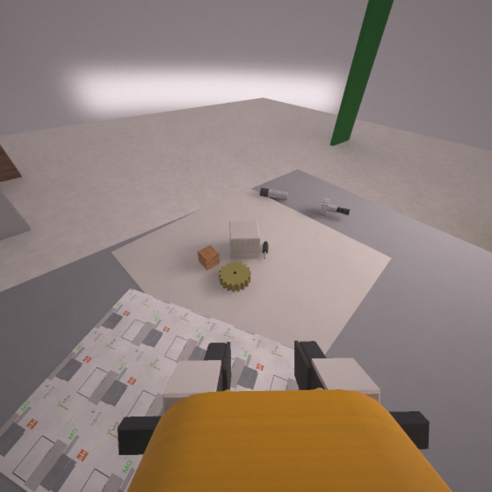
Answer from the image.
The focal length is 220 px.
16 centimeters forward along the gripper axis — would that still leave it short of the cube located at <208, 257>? Yes.
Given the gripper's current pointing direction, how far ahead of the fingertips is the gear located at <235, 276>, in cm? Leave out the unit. 22.7
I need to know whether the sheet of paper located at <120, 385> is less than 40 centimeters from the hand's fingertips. Yes.
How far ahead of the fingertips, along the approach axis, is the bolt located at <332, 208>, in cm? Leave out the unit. 37.9
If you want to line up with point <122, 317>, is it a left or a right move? left
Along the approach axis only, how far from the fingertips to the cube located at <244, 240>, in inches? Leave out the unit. 9.8
